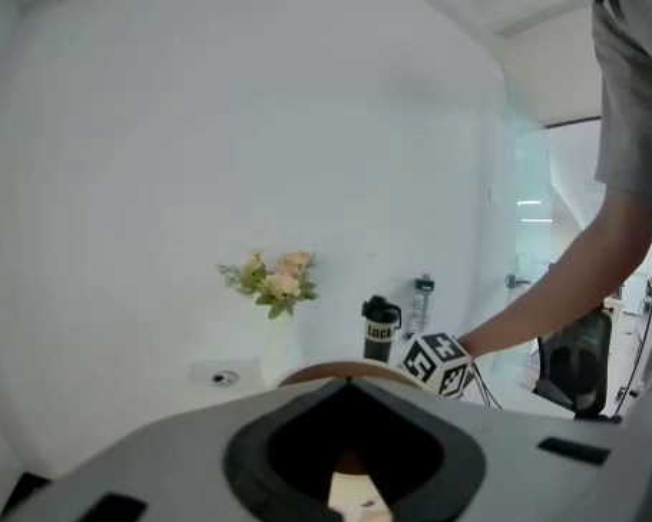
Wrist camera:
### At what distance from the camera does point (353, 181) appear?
626 mm

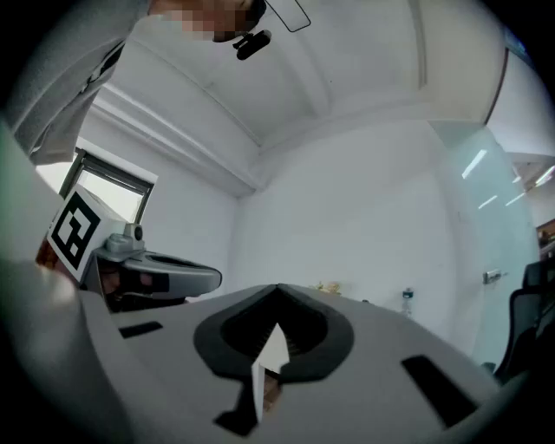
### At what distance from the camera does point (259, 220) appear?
1427 mm

